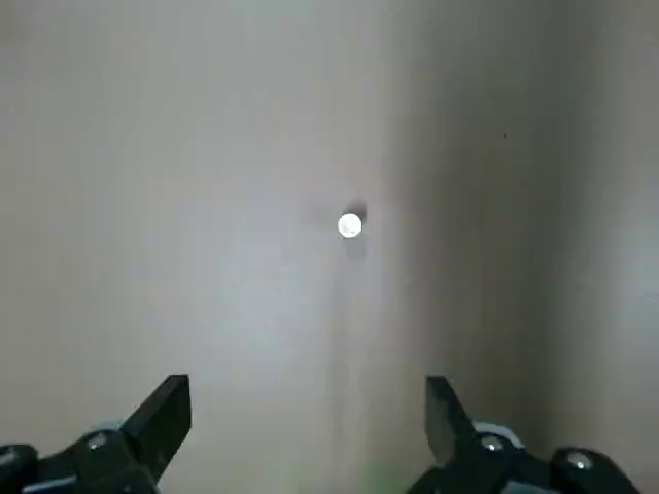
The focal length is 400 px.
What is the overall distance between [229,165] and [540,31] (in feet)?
1.61

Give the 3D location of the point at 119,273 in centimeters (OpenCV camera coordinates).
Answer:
(-34.0, 3.3, 63.9)

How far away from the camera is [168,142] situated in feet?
1.98

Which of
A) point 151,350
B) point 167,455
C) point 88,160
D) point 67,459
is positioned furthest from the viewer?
point 151,350

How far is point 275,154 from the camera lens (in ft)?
1.98

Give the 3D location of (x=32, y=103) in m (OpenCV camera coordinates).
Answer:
(-0.452, -0.226, 0.599)

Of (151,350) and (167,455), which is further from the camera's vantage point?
(151,350)

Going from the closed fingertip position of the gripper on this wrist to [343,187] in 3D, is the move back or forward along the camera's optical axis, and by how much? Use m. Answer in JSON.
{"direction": "forward", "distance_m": 0.451}

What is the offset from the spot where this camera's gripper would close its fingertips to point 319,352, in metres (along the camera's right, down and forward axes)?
(-0.011, 0.112, 0.495)

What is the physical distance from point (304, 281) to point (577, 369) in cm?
46.6

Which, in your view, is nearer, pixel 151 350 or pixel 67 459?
pixel 67 459

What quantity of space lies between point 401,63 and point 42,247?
626 mm

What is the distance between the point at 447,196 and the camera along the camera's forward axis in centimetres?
60.4

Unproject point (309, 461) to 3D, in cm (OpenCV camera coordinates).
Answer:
(-3.8, 36.0, 68.5)

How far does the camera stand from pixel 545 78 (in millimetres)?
573

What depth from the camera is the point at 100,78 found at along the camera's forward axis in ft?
1.94

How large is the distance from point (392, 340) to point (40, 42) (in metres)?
0.70

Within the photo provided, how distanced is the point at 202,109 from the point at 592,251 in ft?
2.08

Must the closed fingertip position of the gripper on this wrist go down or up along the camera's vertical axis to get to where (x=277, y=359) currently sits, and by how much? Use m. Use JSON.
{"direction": "down", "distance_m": 0.125}

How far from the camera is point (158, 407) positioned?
0.391ft

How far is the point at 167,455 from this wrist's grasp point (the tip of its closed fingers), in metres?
0.06

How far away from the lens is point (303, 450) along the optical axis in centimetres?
68.1

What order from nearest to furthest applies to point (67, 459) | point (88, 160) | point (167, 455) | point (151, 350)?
point (67, 459) → point (167, 455) → point (88, 160) → point (151, 350)

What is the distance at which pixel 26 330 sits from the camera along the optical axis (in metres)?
0.66

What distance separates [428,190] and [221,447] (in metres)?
0.55

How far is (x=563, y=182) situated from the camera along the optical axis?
1.956 feet

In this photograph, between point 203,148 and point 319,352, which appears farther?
point 319,352
